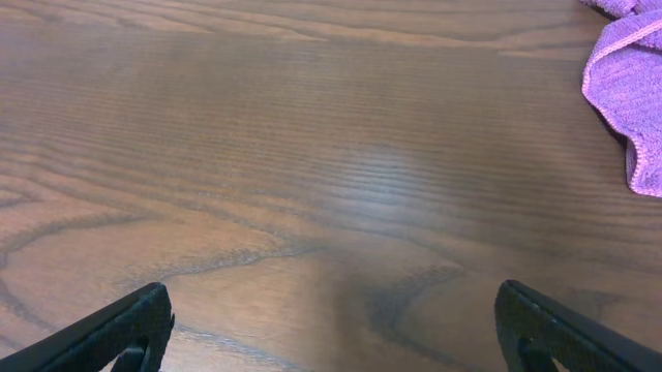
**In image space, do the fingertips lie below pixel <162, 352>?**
No.

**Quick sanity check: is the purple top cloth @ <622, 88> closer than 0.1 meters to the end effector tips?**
No.

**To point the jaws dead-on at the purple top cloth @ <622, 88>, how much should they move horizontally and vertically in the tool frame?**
Right: 0.198 meters, up: 0.037 meters.

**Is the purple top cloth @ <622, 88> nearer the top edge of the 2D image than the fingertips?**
Yes.

